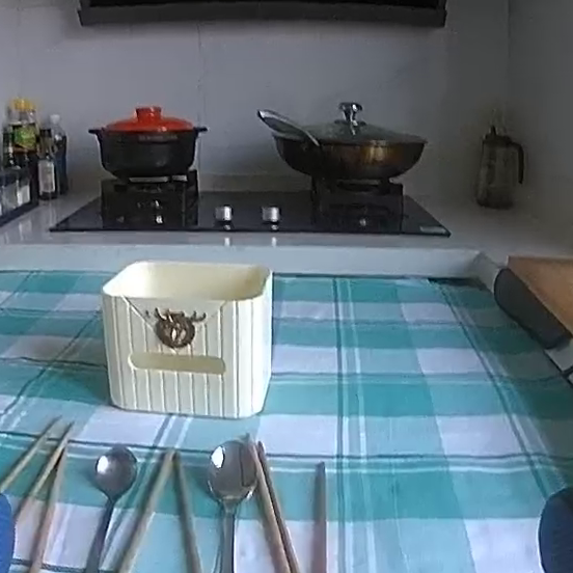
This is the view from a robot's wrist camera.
<question>Tell me whether the wok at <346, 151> is left or right of the red-lidded pot at <149, 141> in the image.</question>
<answer>right</answer>
<question>If the gripper fingers can only open to 8.5cm, is the red-lidded pot at <149, 141> too wide to fit between them? (yes/no)</question>
<answer>yes</answer>
